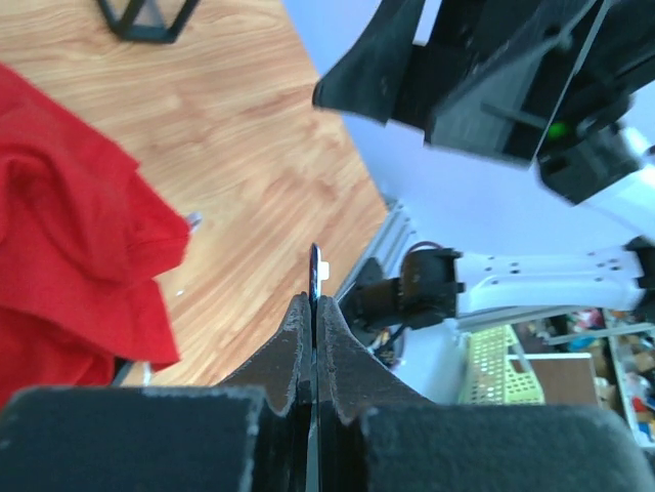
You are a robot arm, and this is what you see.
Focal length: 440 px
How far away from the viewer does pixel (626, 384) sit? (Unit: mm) ~4287 millimeters
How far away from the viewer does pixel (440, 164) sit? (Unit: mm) ~812 millimeters
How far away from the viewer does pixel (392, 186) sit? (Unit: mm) ~867 millimeters
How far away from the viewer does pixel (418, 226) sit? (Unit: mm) ~892 millimeters
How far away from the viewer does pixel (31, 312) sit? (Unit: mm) ~233 millimeters
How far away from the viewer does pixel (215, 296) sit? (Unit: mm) ~420 millimeters
